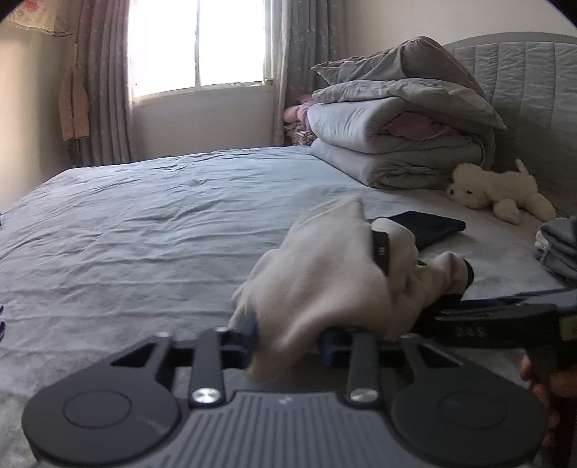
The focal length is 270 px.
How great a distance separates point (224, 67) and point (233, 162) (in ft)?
5.712

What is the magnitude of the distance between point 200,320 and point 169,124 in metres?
2.386

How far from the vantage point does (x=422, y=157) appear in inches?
24.57

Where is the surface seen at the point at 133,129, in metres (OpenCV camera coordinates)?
(-1.340, -1.102, 1.942)

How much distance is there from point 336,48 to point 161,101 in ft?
5.411

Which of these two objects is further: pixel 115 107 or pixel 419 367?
pixel 115 107

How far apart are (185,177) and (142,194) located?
0.576 feet

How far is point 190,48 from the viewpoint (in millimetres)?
1839

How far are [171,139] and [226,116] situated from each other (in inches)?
21.28

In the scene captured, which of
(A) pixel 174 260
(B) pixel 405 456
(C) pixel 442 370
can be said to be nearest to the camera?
(B) pixel 405 456

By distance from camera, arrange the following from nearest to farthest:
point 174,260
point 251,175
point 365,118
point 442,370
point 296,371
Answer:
point 442,370
point 296,371
point 174,260
point 365,118
point 251,175

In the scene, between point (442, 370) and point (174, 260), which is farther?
point (174, 260)

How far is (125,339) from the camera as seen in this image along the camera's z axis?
8.18 inches

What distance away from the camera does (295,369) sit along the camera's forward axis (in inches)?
7.30

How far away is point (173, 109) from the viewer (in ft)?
6.599

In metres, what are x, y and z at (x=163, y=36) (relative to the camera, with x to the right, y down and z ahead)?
(-1.123, -2.010, 1.698)

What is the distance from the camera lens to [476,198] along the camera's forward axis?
1.642ft

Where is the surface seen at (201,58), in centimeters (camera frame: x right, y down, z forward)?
(-76.9, -179.9, 191.5)

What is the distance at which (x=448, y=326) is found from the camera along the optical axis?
158 mm

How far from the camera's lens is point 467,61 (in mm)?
722

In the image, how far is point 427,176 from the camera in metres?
0.644

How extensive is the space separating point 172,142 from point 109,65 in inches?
40.47

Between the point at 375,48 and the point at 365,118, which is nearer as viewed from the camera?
the point at 365,118
